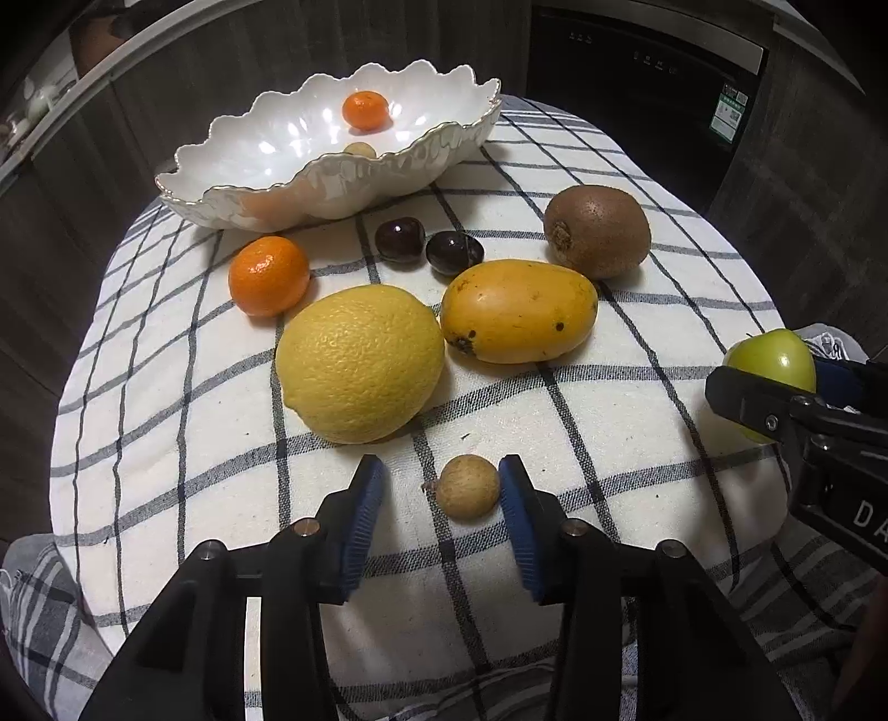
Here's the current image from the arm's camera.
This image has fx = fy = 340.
<question>If air were blown at the white cloth near x=183, y=446 from the outside inward toward the photo's middle, which way would the white cloth near x=183, y=446 be pushed, left or right?</question>
<answer>right</answer>
<question>Suppose you trimmed away the right half of the picture. Would most of the white cloth near x=183, y=446 remain?</question>
<answer>yes</answer>
<question>Which side of the image has the bowl near x=270, y=168 in it, left or right?</question>
<answer>left</answer>
